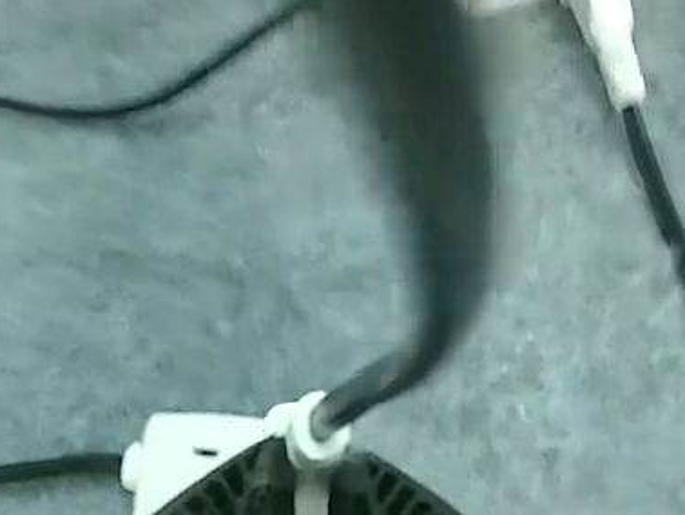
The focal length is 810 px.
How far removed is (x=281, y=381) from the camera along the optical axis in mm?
203

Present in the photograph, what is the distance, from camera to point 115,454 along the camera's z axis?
8.17 inches

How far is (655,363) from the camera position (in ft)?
0.605

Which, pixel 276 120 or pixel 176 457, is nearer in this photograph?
pixel 176 457

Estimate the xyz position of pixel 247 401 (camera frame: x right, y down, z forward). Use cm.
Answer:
(-2.4, 3.6, 20.4)

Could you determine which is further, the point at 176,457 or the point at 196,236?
the point at 196,236

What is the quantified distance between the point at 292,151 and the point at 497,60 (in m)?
0.058

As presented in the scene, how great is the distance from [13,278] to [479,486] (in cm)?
13.7

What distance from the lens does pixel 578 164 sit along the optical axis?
0.201m

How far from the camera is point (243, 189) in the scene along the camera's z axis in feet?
0.719

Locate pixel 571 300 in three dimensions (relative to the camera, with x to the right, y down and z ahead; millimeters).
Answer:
(55, 10, 192)

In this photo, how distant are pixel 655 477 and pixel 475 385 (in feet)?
0.147

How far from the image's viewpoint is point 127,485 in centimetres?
19.7

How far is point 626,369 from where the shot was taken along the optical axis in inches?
7.30

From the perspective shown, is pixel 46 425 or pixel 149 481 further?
pixel 46 425

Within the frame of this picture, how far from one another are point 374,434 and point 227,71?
10.7 cm

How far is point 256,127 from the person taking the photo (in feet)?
0.732
